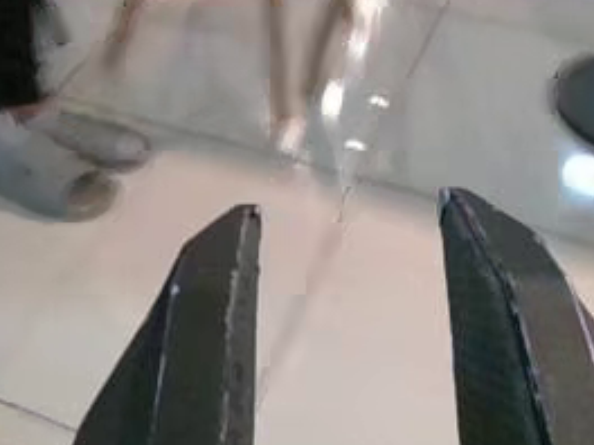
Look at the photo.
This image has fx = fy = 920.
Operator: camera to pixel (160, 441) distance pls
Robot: About 7.4 cm.
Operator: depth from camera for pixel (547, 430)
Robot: About 7.5 cm.
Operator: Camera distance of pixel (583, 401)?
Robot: About 7.8 cm.
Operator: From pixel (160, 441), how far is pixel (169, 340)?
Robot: About 1.2 cm.
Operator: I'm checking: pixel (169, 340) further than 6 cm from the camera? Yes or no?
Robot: Yes.
